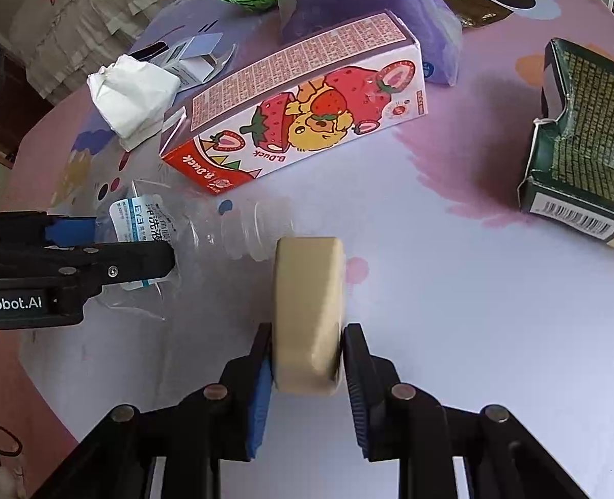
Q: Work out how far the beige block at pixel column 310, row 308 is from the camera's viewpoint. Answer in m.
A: 0.109 meters or so.
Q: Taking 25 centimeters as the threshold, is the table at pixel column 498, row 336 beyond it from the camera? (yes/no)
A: no
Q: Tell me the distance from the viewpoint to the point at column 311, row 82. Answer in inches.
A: Maybe 5.0 inches.
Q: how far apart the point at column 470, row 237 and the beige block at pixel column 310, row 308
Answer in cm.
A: Best guess: 8.0 centimeters.
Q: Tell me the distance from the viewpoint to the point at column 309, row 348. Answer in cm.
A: It's about 10.4 centimeters away.
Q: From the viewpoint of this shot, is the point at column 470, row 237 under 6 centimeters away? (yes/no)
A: no
